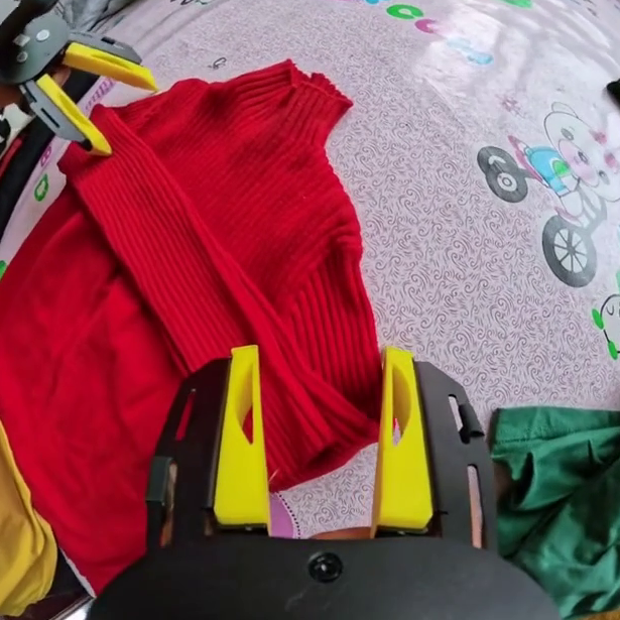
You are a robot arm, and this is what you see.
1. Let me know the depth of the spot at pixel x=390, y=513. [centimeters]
5.4
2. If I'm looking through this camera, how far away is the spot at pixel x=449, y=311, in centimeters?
16.5
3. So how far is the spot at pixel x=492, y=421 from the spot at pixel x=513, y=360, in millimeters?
42
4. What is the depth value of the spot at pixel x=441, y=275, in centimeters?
16.9
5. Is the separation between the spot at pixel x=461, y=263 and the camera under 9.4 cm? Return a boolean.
False
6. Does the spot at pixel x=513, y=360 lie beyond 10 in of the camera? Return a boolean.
False
